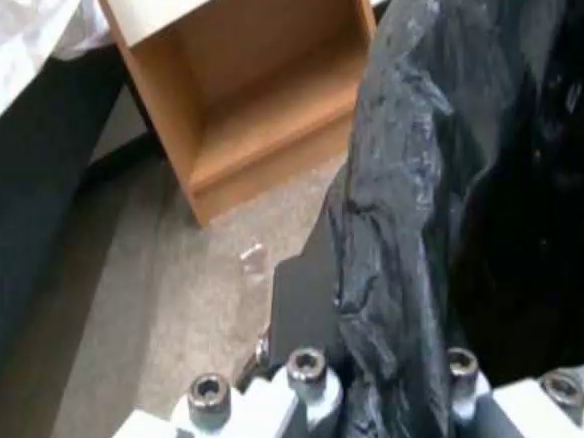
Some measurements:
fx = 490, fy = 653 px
Q: The spot at pixel column 304, row 55 vs the spot at pixel column 365, row 407: is the first one nearer the camera? (Y/N)
A: N.
Q: How far is the spot at pixel column 1, row 72 away from the spot at pixel column 40, row 166? Spell it out.
A: Eighteen centimetres.
Q: Check whether the spot at pixel column 40, row 166 lies at a greater depth than the spot at pixel column 389, row 192. (Y/N)
A: Y.
Q: Tell me by how much the spot at pixel column 38, row 429 is farther from the camera than the spot at pixel column 1, row 72. Spell it out.
A: Twenty-four centimetres.
Q: What's the camera's distance to the spot at pixel column 169, row 101? Spell it out.
A: Ninety-three centimetres.
